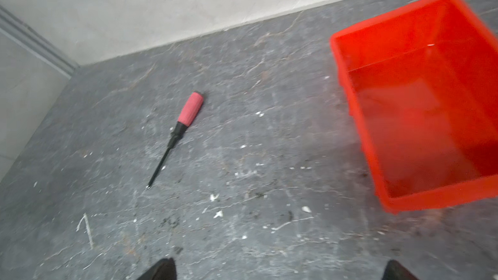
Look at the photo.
Question: Report the distance the bin located at column 482, row 193 lies ahead of the fingertips along the gripper's heading.
Answer: around 2.1in

Question: Sideways distance, fingertips to the bin located at column 482, row 193?
Answer: right: 5.5in

